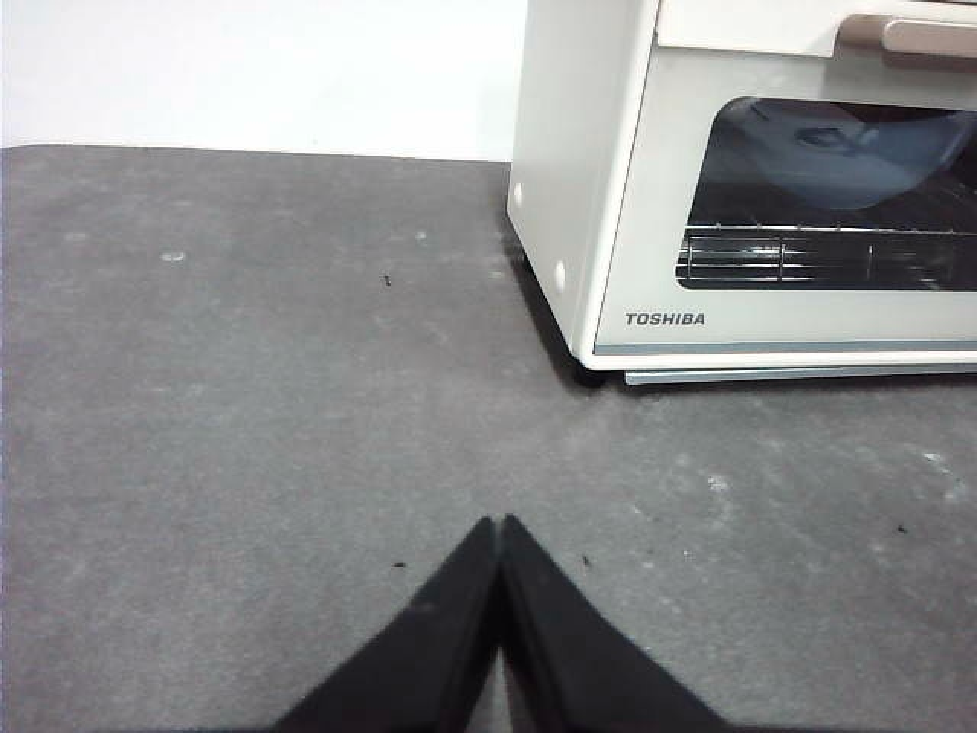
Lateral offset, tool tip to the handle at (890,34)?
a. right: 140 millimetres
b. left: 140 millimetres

a

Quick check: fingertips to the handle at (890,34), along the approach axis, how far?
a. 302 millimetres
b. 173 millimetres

b

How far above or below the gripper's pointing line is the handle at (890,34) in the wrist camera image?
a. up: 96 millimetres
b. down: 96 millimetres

a

